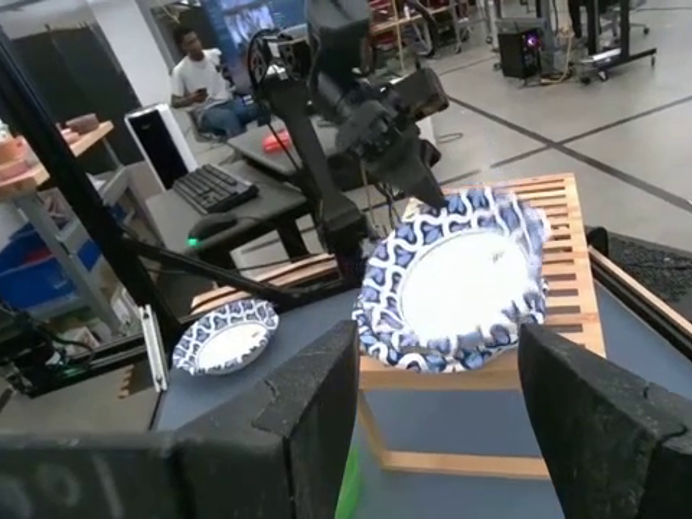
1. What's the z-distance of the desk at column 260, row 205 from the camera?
51.6 in.
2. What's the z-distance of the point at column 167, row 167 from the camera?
78.0 in.
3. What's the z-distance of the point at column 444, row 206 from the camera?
17.8 in.
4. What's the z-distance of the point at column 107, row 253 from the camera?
33.3 in.
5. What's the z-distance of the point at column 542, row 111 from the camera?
178.1 in.
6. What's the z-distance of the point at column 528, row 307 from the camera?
14.0 in.
